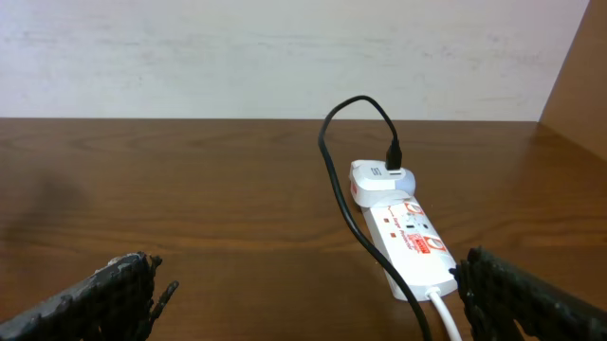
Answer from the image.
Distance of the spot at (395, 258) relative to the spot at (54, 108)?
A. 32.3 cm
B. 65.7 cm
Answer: B
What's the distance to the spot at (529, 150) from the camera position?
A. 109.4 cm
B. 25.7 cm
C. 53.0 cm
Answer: C
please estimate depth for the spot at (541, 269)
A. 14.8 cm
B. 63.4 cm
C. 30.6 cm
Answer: C
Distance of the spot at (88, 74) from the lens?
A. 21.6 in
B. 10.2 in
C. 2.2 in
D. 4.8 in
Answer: A
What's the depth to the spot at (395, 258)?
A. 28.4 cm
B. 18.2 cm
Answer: A
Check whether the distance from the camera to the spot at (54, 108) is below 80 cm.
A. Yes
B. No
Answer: A
